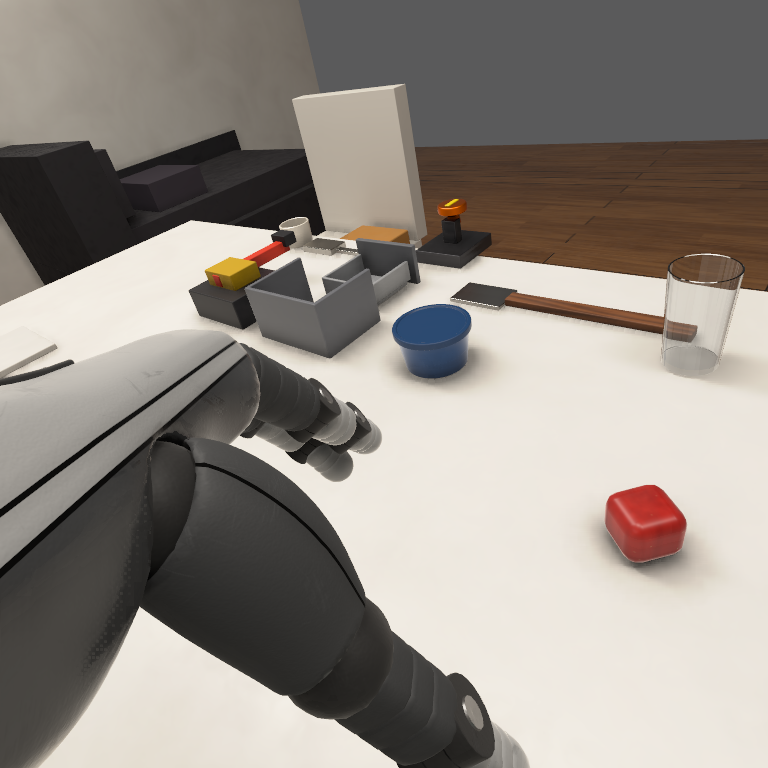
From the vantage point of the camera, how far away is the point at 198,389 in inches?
3.98

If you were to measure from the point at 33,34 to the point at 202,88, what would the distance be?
97.8 cm

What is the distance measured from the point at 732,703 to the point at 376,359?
1.759 ft

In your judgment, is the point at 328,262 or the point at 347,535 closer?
the point at 347,535

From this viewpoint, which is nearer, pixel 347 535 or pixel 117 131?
pixel 347 535

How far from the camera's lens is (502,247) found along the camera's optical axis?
293.8cm

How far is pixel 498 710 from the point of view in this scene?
1.192 ft

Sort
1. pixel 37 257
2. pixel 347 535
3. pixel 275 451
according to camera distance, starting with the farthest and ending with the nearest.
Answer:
1. pixel 37 257
2. pixel 275 451
3. pixel 347 535

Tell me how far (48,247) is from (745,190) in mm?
3723

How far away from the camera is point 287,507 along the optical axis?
0.09 m

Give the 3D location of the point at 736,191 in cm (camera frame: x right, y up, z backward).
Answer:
(196.9, 107.5, -294.9)

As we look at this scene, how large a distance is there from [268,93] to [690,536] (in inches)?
167.41

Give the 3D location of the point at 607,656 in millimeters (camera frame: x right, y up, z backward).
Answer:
(160, -195, -378)

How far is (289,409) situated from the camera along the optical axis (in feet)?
0.51

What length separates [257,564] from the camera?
0.08 meters

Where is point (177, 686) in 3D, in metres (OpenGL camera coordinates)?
(-0.165, -0.241, -0.421)

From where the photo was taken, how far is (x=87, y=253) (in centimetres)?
232.8

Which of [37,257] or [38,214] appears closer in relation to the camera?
[38,214]

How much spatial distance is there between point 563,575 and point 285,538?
1.340 ft

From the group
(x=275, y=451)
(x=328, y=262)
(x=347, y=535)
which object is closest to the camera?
(x=347, y=535)

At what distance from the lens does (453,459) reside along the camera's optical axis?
0.57 m

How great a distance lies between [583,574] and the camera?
432 millimetres

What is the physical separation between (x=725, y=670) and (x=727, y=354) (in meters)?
0.39
